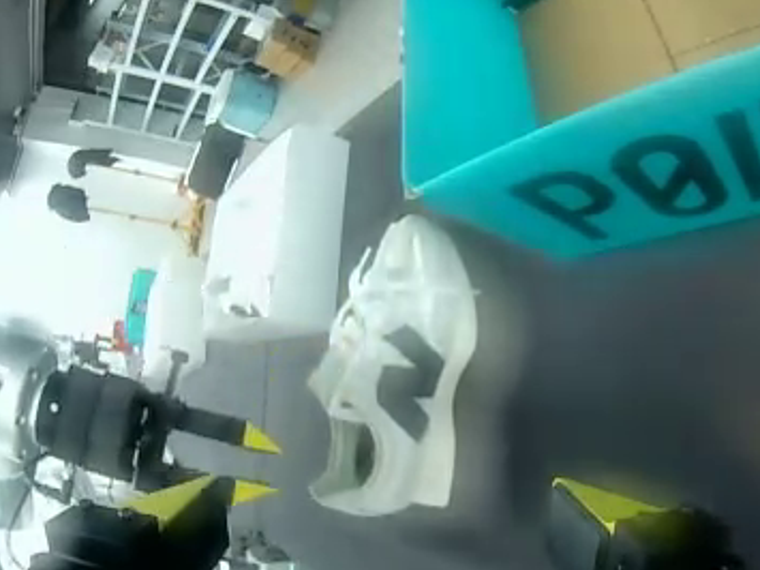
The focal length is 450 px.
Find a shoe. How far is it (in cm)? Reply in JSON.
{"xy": [403, 333], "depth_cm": 38.7}
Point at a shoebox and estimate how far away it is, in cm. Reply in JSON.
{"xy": [290, 48], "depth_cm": 277.6}
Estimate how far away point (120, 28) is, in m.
3.024
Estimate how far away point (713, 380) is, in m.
0.232
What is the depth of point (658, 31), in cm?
25.7
